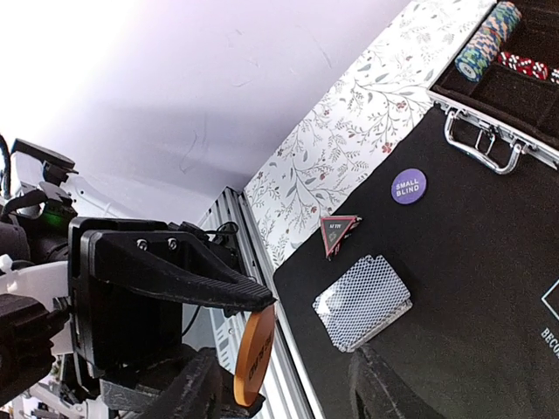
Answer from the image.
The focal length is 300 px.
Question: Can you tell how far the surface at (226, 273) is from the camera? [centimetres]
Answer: Roughly 13.4 cm.

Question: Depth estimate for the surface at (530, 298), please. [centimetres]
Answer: Roughly 18.5 cm.

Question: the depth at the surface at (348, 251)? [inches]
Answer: Roughly 14.4 in.

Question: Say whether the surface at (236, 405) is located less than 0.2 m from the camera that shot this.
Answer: Yep.

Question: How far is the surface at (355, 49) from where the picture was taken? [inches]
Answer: Roughly 22.9 in.

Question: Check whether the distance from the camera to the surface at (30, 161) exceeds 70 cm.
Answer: Nope.

